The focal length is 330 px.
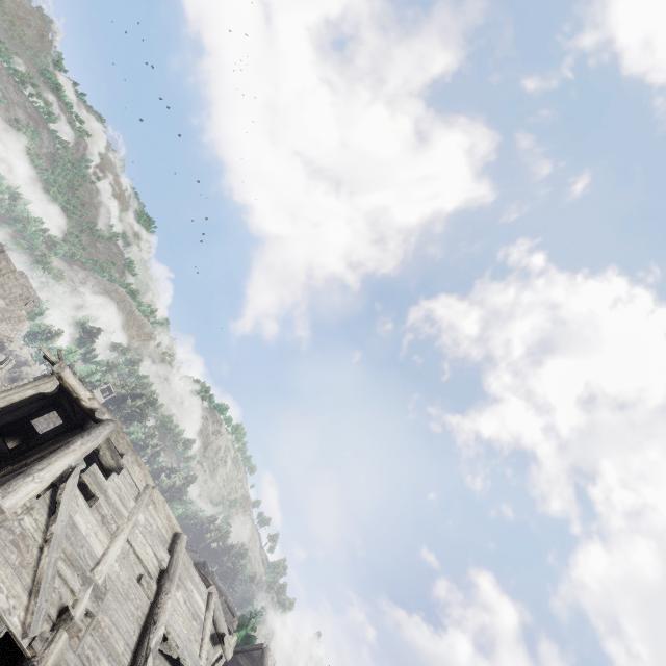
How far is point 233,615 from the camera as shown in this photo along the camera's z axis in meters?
28.4

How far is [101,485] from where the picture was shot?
30.0 feet

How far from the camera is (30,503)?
6742 millimetres

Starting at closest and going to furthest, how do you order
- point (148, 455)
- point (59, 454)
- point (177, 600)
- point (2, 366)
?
point (59, 454)
point (177, 600)
point (2, 366)
point (148, 455)

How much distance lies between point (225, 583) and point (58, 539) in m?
85.2

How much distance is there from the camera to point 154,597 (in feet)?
29.1

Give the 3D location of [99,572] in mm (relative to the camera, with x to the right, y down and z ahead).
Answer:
(-5212, 5352, 7430)

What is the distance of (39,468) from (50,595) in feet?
8.36

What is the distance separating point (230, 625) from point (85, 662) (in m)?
31.7

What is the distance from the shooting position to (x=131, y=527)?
931 cm

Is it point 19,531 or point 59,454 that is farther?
point 59,454

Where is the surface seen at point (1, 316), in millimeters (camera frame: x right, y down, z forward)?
(-32161, -1565, 32312)

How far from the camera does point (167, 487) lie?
6469 centimetres

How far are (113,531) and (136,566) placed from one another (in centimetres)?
118

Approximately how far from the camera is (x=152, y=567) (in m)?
9.43

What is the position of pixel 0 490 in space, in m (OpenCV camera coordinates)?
(-6.22, 2.95, 6.23)

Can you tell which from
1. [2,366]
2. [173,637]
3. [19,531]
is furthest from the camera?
[2,366]

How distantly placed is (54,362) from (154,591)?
25.3 feet

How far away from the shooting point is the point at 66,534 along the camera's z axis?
23.7 ft

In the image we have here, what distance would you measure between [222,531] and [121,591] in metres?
83.9

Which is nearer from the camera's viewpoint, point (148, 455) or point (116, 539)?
point (116, 539)

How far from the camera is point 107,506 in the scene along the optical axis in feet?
29.4

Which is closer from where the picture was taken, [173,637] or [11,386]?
[173,637]
